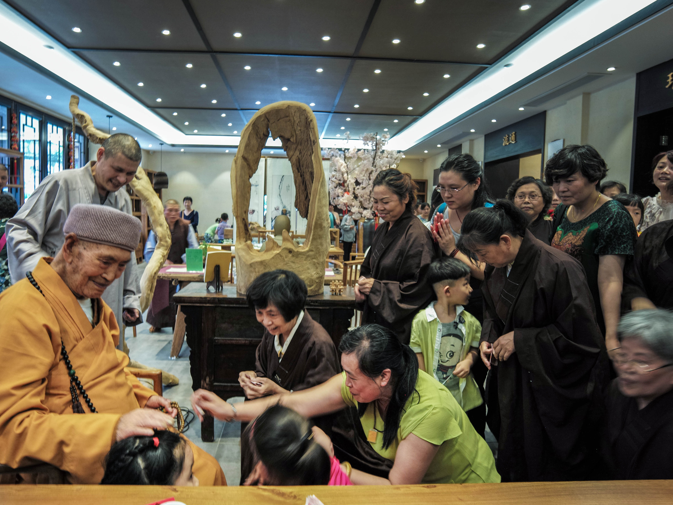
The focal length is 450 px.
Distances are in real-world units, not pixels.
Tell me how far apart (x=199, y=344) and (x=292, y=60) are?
4.50m

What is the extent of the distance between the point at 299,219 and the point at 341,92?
222 centimetres

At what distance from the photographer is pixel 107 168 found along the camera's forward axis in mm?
2011

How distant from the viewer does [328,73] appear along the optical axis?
6.50 metres

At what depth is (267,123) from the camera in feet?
8.81

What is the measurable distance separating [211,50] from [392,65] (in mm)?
2393

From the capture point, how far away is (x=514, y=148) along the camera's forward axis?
924 cm

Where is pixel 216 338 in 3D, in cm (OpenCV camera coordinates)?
(-70, 50, 261)

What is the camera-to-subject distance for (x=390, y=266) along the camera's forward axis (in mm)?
2412

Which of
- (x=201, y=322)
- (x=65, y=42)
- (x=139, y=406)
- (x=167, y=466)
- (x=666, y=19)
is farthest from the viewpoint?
(x=65, y=42)

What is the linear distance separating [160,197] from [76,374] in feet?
45.7

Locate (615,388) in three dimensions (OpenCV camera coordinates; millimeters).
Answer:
(826, 405, 1410)

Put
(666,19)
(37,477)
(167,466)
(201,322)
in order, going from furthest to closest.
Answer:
(666,19) → (201,322) → (37,477) → (167,466)

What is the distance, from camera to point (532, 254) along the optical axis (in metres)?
1.67

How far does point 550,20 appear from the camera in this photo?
15.9 feet

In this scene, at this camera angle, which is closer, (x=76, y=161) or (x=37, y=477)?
(x=37, y=477)

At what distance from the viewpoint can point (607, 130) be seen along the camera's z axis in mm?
6578

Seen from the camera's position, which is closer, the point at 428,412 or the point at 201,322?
the point at 428,412

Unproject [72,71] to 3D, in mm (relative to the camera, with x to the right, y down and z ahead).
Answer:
(-3993, -2734, 6597)

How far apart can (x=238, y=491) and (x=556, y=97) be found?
7587 millimetres

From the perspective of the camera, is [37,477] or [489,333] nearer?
[37,477]

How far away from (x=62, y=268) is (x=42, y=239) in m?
0.89

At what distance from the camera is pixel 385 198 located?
242 cm
